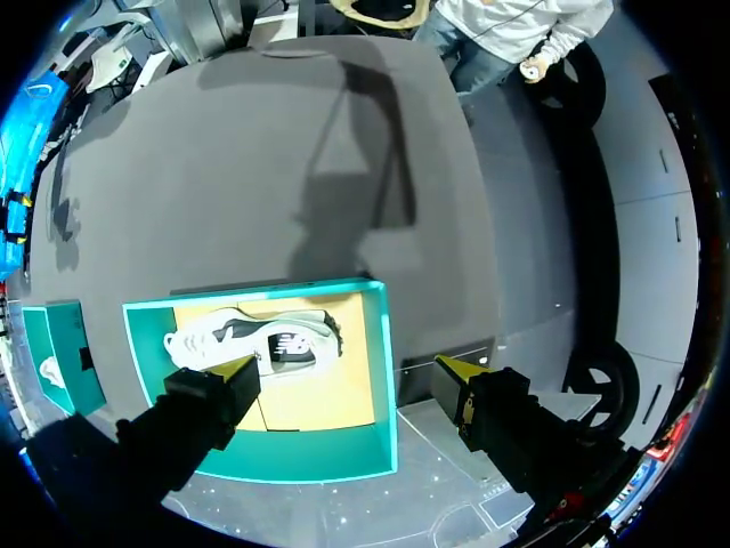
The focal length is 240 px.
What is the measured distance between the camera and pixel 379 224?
40.8 cm

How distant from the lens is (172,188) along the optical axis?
1.167 ft

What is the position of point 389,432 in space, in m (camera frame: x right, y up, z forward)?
(0.045, -0.221, 0.282)

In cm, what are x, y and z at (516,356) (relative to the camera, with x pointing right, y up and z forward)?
(107.4, -56.3, 130.2)

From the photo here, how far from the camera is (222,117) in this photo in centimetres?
36.5

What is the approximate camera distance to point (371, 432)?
0.379 meters

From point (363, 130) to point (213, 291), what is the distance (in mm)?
402

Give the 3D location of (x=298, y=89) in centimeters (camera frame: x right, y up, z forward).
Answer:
(-12.1, 38.0, 38.3)

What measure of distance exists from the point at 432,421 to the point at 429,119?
1.866 feet

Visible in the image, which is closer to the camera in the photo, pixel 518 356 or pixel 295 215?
pixel 295 215

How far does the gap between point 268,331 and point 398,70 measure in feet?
1.965

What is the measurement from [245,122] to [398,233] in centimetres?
37.2

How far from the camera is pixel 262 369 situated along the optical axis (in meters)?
0.285

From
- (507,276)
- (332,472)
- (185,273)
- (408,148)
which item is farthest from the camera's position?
(507,276)

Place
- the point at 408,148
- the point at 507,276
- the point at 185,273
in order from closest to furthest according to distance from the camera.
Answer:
the point at 185,273
the point at 408,148
the point at 507,276

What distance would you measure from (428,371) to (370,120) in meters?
0.498

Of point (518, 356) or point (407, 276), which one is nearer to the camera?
point (407, 276)

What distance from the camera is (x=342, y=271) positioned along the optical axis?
0.400m

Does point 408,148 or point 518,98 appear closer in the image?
point 408,148

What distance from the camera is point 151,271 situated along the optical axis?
1.152ft

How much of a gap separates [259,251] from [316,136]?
23.4cm

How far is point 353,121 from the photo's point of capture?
39.9 cm

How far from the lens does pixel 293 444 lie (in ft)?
1.129
